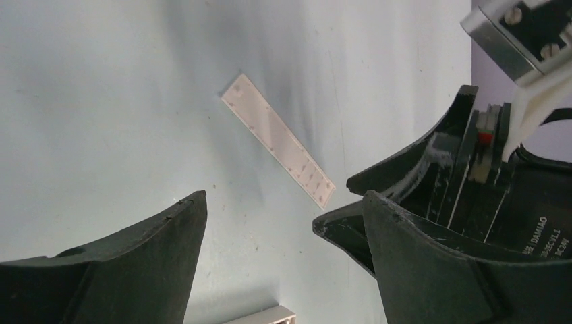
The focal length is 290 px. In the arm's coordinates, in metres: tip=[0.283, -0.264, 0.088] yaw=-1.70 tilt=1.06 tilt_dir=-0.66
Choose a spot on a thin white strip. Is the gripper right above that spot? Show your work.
Thin white strip: at (243, 98)
Going straight down, the gripper lands at: (209, 187)
Offset right in the image ~ 0.028 m
Offset up in the image ~ 0.068 m
Image right, in the arm's axes = (cos(yaw), sin(yaw)) = (cos(-1.70), sin(-1.70)) = (-0.129, -0.992)
Image up, in the arm's axes = (-sin(yaw), cos(yaw)) = (0.992, -0.129)
Move = offset right * image right + offset up * image up = 0.028 * (-0.129, -0.992) + 0.068 * (0.992, -0.129) = (0.064, -0.037) m
Goal = tip + move = (0.283, -0.264) + (0.064, -0.037) = (0.347, -0.301) m
Length of the move = sqrt(0.064**2 + (-0.037)**2) = 0.074 m
Lined up (within 0.02 m)? 0.074 >= 0.02, so no
